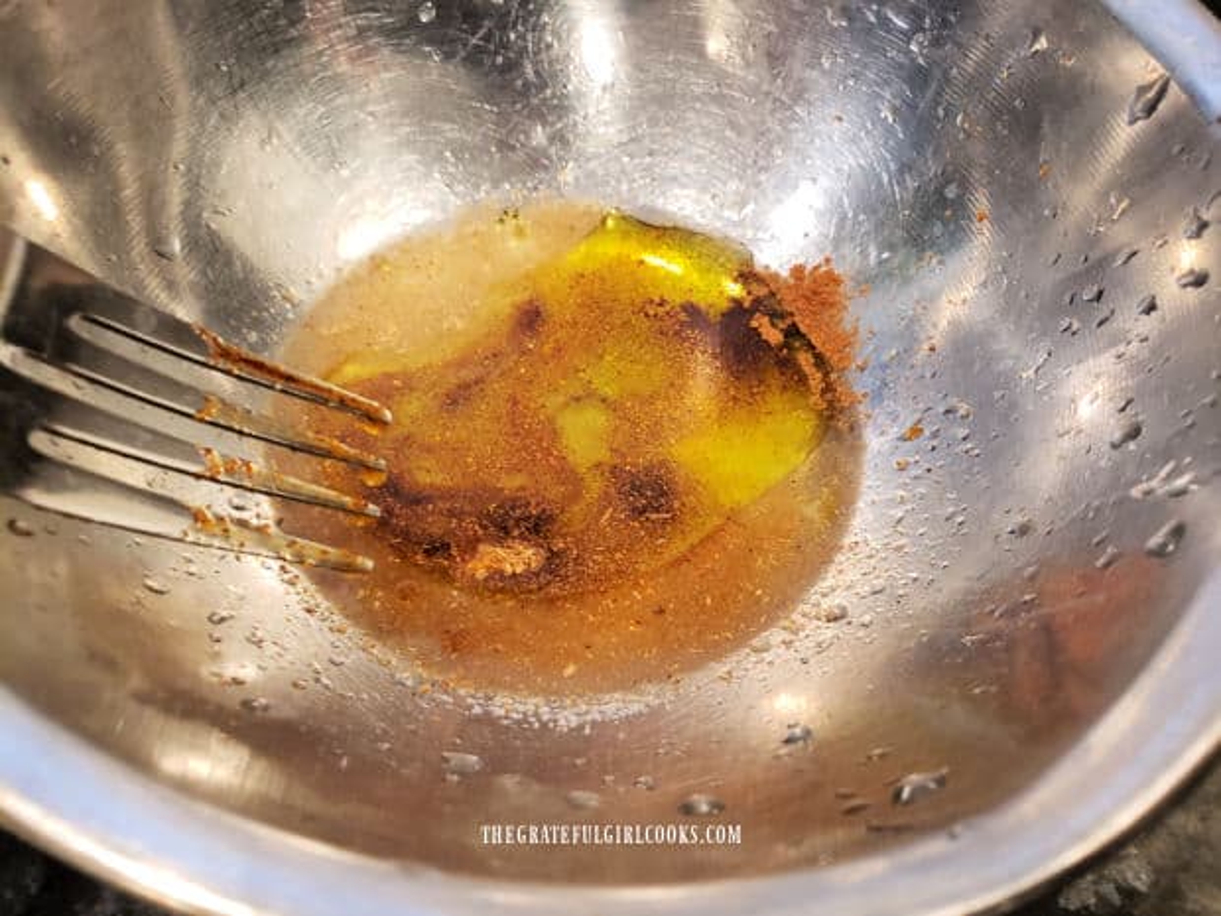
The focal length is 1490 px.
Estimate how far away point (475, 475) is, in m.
0.220
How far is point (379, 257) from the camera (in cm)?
24.6
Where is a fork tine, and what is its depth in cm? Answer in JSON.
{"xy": [156, 501], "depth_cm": 18.7}
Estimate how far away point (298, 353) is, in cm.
23.3
